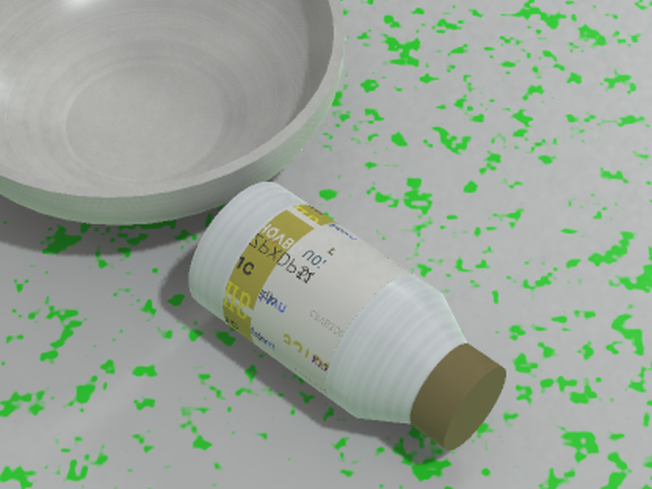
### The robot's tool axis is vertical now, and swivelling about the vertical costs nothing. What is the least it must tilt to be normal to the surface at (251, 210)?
~1 deg

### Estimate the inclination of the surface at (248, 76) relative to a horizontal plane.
~25 deg

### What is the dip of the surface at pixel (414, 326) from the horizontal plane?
~28 deg

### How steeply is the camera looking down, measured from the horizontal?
~51 deg

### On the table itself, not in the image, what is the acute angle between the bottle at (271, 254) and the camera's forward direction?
~48 deg

